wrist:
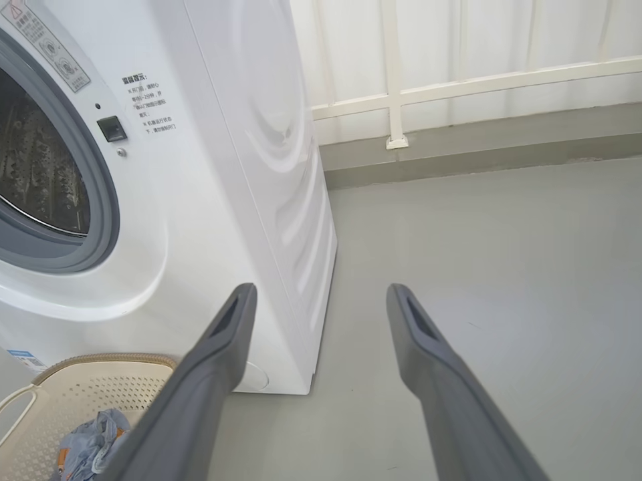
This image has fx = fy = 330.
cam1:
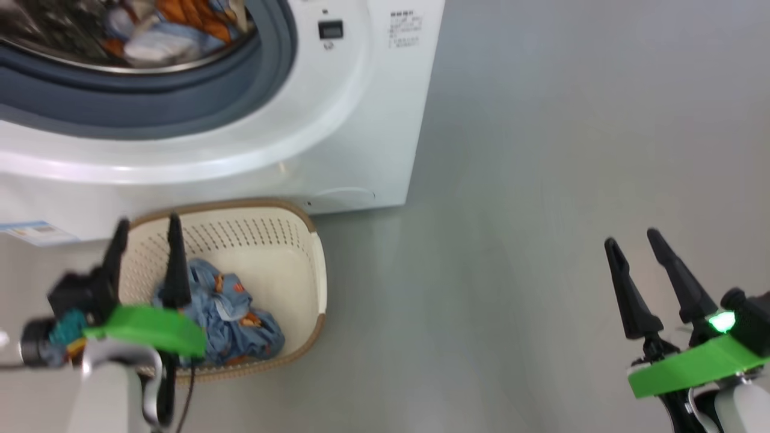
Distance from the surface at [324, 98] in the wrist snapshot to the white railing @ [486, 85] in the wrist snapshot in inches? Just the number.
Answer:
18.2
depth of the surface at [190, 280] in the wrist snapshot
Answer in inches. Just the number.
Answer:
14.6
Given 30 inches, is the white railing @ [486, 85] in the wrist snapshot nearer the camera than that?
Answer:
No
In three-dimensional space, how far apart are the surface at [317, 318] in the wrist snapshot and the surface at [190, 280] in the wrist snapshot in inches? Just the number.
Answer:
10.5
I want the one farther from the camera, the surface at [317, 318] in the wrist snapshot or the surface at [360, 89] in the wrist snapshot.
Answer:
surface at [360, 89] in the wrist snapshot
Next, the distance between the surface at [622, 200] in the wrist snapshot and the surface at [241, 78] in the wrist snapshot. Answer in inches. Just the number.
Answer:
34.2
